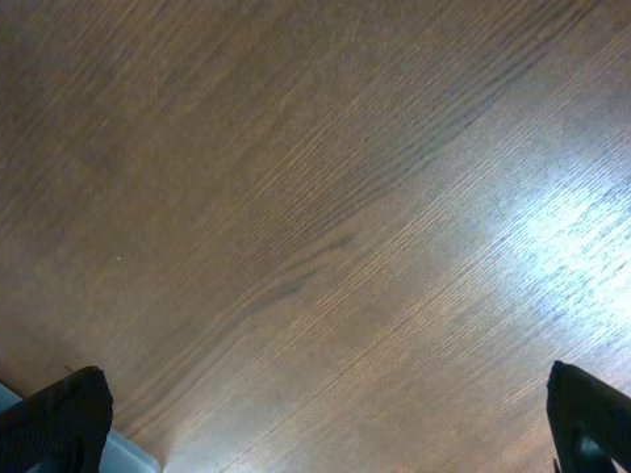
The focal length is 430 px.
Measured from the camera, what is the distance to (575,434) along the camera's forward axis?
0.084m

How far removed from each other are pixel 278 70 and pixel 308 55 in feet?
0.069

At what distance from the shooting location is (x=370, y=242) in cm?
29.9

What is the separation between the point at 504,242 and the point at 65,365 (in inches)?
13.32

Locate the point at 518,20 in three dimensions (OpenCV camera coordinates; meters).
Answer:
(0.126, -0.134, 0.263)

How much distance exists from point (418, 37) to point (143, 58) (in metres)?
0.173

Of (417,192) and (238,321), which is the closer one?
(417,192)

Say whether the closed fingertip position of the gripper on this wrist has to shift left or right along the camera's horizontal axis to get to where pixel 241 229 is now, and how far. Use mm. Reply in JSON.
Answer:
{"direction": "left", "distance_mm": 51}

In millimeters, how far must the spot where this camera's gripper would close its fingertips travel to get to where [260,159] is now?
210

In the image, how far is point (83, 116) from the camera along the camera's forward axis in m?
0.275

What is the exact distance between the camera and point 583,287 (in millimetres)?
309

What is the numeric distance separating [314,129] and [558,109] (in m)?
0.159

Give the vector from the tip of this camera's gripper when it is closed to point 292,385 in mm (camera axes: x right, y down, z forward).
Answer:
(-17, 80, 233)

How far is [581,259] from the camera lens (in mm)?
304

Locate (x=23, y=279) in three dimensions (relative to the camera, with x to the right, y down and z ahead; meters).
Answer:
(-0.211, 0.031, 0.304)

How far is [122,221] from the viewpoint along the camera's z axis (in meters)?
0.294

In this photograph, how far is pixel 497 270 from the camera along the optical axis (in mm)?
305

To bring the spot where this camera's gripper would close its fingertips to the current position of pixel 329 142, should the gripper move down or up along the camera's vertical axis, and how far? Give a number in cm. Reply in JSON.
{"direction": "up", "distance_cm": 9.6}

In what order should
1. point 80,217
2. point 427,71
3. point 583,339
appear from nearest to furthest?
point 427,71 < point 80,217 < point 583,339

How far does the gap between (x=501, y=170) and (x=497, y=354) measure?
139 mm

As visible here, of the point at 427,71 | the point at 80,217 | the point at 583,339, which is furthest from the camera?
the point at 583,339

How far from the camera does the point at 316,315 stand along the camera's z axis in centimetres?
31.4

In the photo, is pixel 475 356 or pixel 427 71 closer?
pixel 427 71

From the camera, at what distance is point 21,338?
1.038 feet

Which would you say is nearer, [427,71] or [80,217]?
[427,71]

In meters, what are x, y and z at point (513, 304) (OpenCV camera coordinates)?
(0.145, 0.050, 0.312)

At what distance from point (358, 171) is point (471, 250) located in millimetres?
98
